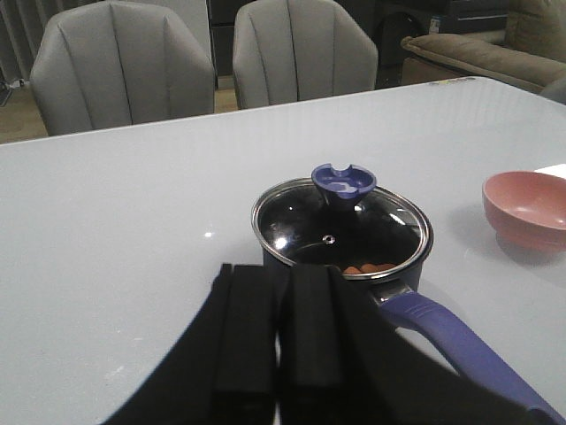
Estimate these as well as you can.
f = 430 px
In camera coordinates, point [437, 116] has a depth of 91 centimetres.
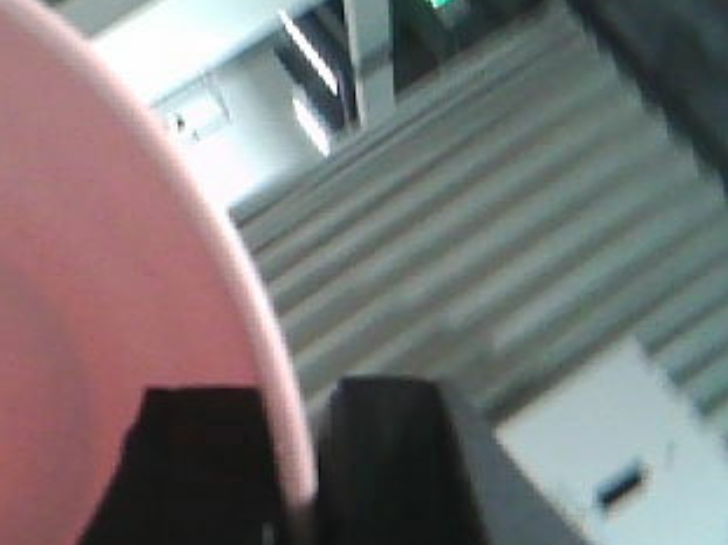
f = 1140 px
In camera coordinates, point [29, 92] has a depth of 15 centimetres.
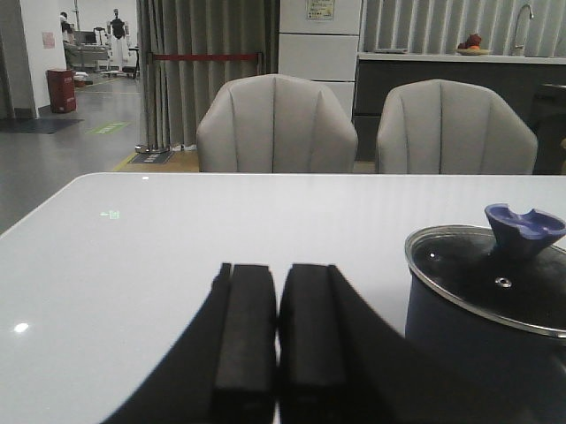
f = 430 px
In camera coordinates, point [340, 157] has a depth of 127 centimetres.
